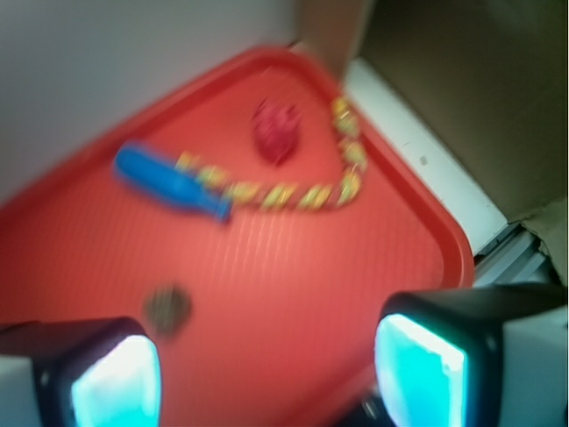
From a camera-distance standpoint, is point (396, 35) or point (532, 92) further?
point (396, 35)

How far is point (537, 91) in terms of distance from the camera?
0.17 meters

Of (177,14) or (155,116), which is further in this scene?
(155,116)

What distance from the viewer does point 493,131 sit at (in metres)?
0.22

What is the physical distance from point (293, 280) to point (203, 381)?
106mm

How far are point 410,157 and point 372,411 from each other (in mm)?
218

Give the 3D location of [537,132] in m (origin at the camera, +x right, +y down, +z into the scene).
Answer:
(0.191, -0.061, 0.191)

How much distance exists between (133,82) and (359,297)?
0.889 ft

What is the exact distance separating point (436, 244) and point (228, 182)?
18.7cm

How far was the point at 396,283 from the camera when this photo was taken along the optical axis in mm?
240

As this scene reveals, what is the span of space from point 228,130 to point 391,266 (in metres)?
0.19

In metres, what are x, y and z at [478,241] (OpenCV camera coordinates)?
(0.186, 0.021, 0.252)

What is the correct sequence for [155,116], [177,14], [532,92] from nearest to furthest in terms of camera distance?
1. [532,92]
2. [177,14]
3. [155,116]

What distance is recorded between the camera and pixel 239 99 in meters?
0.29

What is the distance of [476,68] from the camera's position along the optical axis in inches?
8.09

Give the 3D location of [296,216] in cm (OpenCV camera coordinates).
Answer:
(2.3, -0.1, 25.7)

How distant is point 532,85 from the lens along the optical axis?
0.577 feet

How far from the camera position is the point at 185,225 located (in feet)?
0.84

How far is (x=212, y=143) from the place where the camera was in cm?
27.8

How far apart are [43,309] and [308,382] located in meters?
0.23

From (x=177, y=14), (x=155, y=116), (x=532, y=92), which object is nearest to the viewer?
(x=532, y=92)

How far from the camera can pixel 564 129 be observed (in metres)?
0.17

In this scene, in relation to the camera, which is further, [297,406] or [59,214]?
[59,214]
